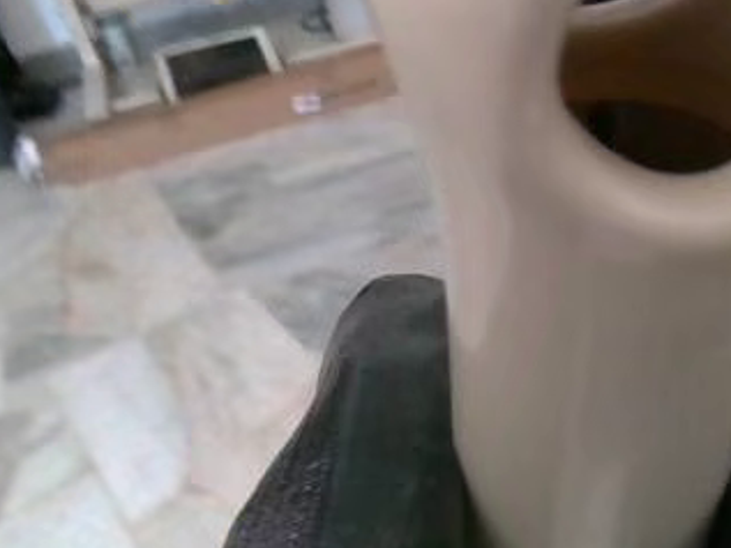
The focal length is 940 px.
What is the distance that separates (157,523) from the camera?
3.745 feet

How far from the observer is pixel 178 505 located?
115.4 cm

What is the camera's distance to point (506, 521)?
69 millimetres

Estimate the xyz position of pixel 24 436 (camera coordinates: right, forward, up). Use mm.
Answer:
(-445, 1319, -214)

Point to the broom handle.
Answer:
[646,169]

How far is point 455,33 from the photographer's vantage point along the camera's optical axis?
0.190ft

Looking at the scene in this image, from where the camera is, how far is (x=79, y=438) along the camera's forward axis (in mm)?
1290

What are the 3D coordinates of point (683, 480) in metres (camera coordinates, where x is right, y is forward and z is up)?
(0.021, 0.061, -0.014)

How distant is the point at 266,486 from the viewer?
9.0 cm

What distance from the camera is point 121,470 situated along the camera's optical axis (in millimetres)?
1224

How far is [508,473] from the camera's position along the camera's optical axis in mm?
66
